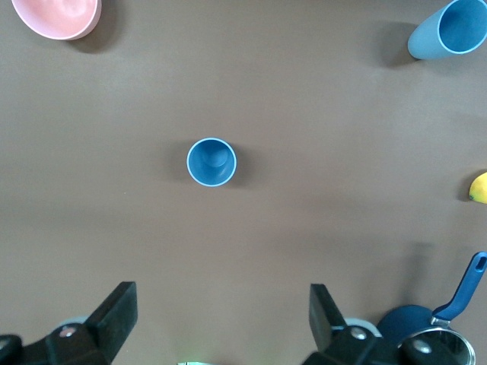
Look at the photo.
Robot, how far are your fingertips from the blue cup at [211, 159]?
Around 16.8 in, I'd say.
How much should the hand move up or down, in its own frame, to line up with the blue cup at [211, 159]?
Move 2.3 in up.
